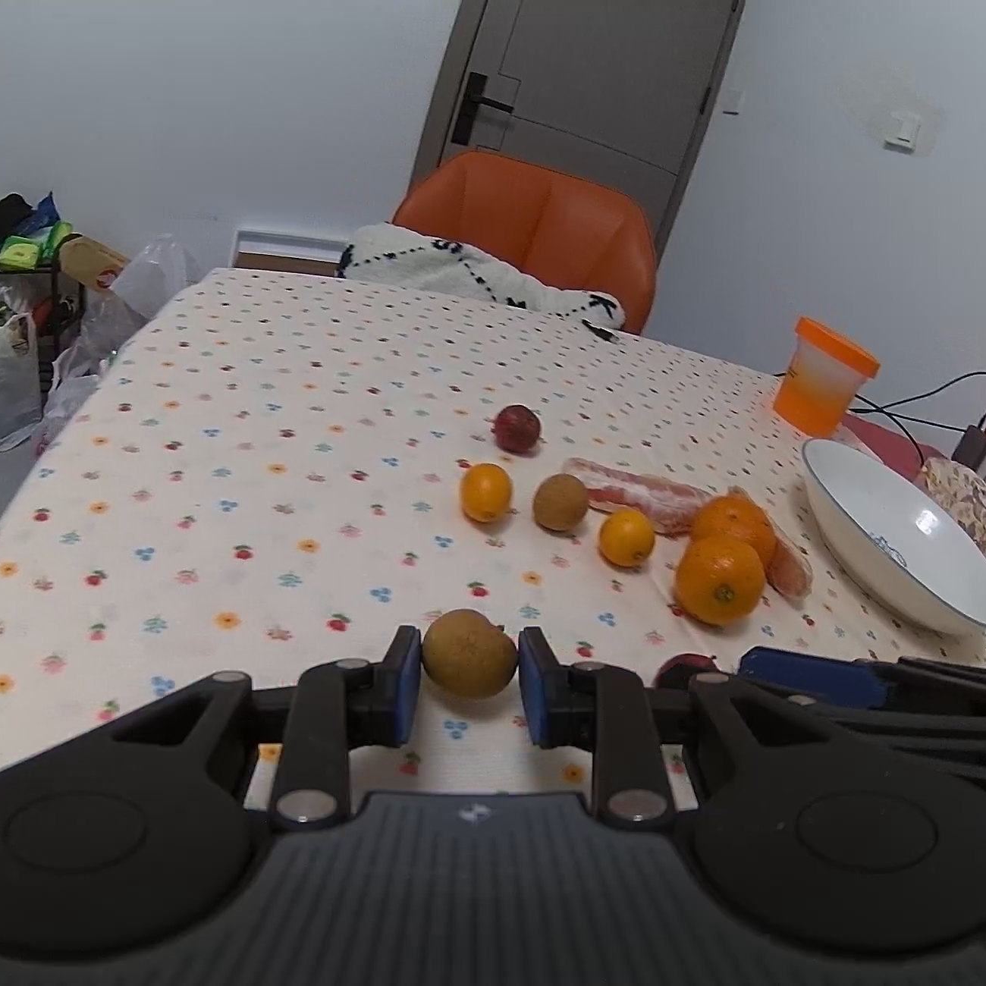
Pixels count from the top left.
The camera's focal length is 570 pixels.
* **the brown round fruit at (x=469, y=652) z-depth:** 14.7 centimetres.
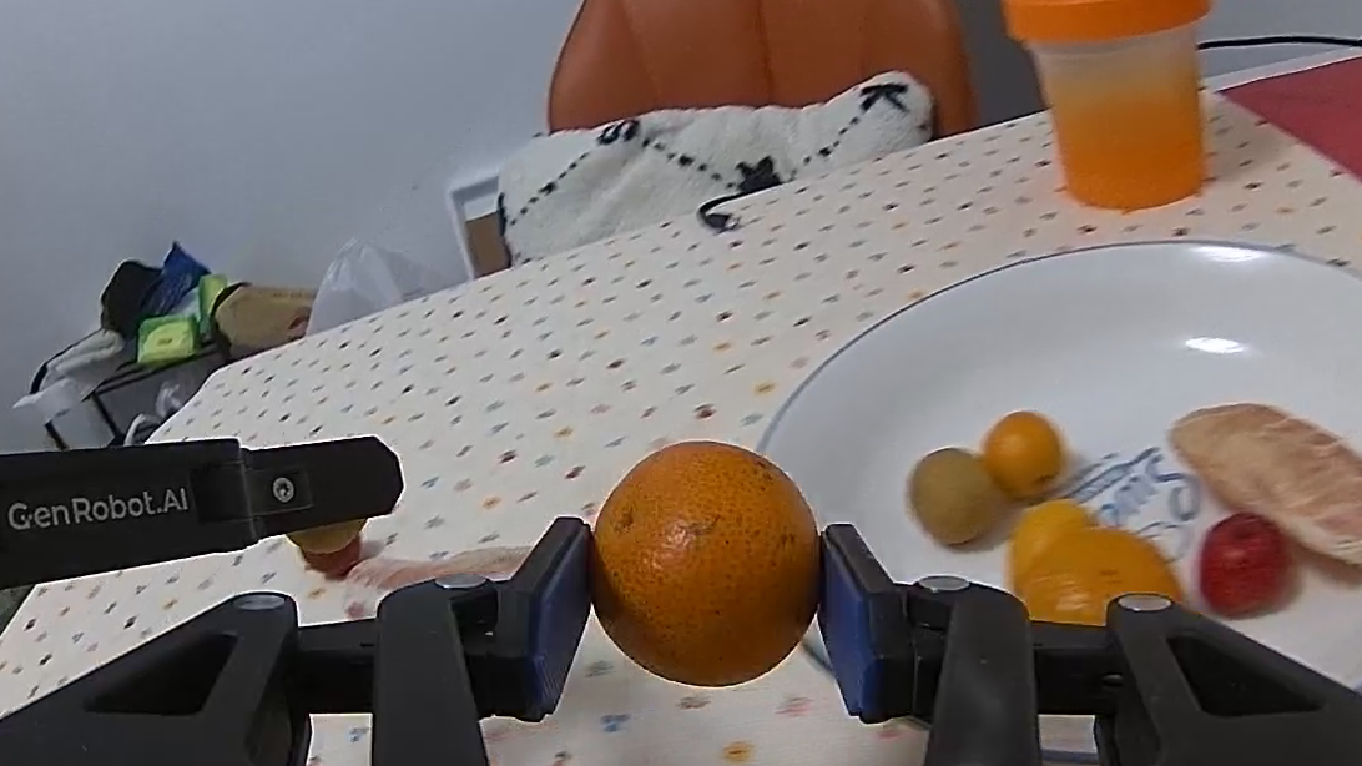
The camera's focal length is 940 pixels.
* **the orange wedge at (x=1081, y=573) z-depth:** 18.6 centimetres.
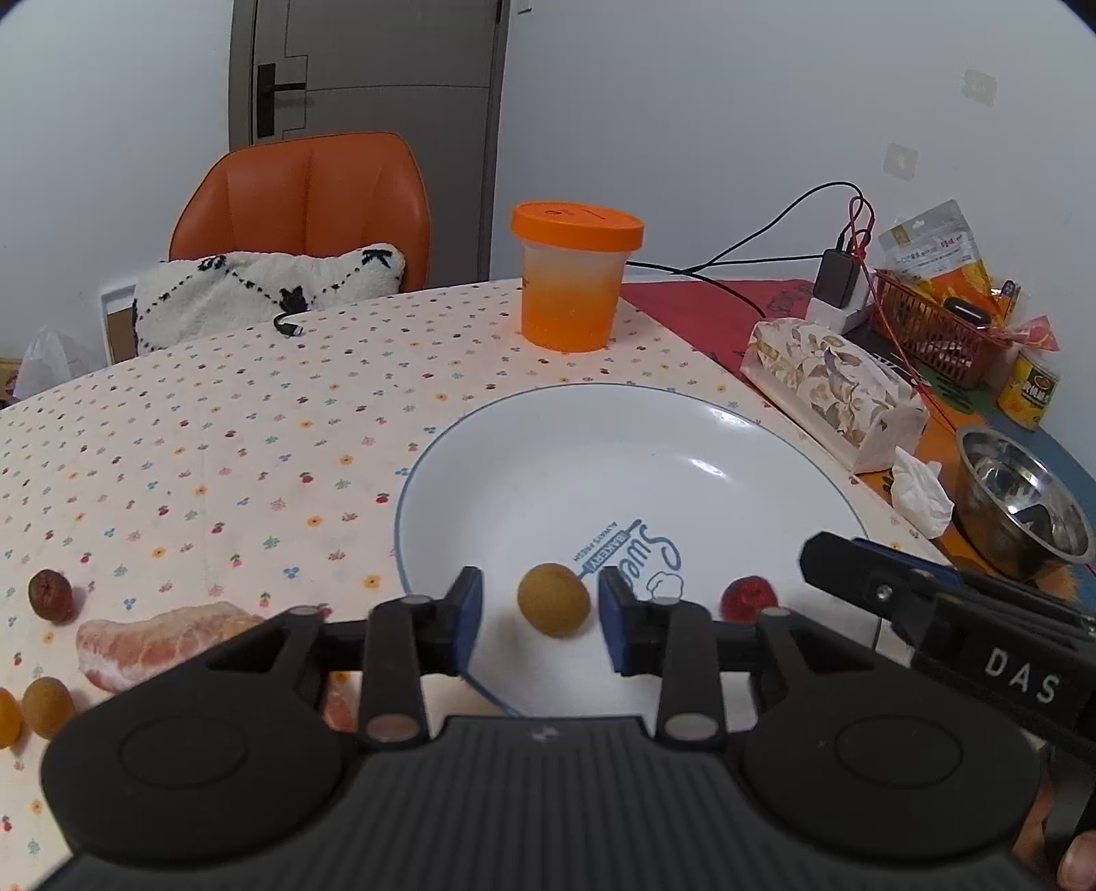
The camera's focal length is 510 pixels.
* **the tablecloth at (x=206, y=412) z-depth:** 29.2 centimetres.
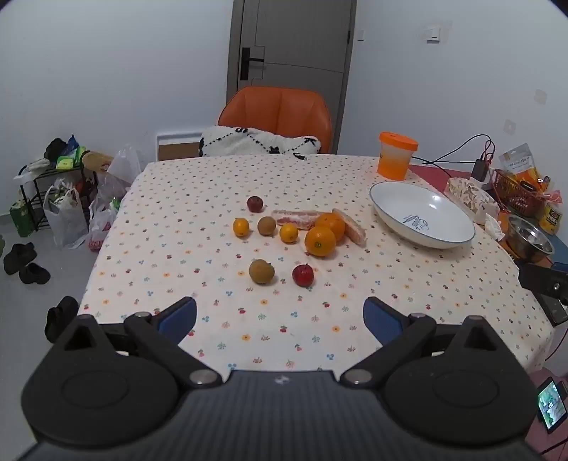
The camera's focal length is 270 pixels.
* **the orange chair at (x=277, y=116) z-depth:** 104.8 centimetres.
